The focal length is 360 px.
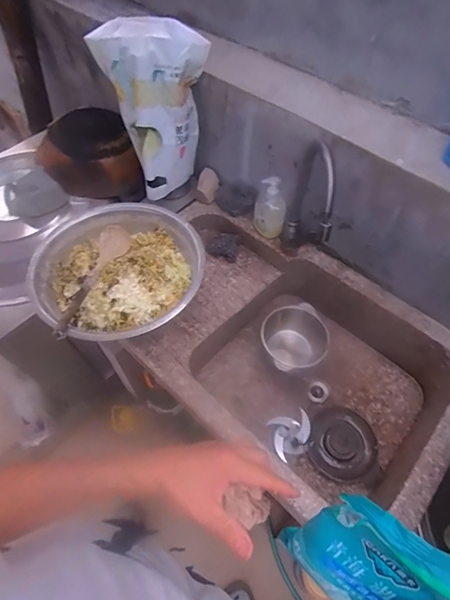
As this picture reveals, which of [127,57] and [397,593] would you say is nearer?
[397,593]

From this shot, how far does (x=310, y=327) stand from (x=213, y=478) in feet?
2.253

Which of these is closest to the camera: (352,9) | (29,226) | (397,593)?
(397,593)

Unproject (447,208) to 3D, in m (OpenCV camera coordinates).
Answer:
(0.427, -0.175, 0.696)

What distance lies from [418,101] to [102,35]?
704mm

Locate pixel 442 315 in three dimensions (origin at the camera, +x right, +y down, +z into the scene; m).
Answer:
(0.513, 0.036, 0.854)

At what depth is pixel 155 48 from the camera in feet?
2.591

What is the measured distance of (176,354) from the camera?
0.841 m

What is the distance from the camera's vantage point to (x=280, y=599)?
1187 millimetres

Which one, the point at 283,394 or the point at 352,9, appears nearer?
the point at 352,9

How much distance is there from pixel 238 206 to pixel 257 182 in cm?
9.4

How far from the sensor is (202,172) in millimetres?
1133

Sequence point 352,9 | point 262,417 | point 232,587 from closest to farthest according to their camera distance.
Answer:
point 352,9, point 262,417, point 232,587

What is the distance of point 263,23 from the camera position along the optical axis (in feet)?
2.879

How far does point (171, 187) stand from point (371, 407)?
83.2cm

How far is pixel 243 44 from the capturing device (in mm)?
931

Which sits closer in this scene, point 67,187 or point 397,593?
point 397,593

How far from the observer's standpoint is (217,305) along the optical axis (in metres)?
0.961

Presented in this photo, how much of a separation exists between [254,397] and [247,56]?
0.895 metres

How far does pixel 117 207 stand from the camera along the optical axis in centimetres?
95.7

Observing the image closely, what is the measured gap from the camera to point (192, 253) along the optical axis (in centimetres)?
87.5

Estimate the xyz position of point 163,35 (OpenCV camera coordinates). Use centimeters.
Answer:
(-13.4, -58.1, 79.6)

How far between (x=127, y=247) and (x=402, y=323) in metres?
0.722
